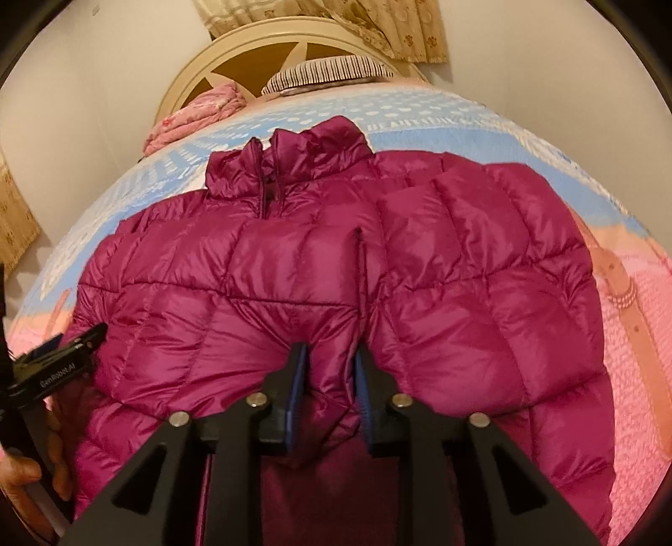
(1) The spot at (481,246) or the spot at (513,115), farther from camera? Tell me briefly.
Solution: The farther one is the spot at (513,115).
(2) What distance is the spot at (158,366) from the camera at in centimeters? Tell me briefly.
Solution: About 10 cm.
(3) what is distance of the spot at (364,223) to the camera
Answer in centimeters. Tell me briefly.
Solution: Roughly 15 cm.
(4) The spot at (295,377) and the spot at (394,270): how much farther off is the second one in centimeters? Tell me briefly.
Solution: About 5 cm.
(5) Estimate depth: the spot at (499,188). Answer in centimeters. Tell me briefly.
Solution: 14 cm.
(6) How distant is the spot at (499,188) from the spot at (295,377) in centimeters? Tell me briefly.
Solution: Just about 17 cm.
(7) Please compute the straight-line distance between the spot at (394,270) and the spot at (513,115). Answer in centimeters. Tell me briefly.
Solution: Around 192 cm, point to point.
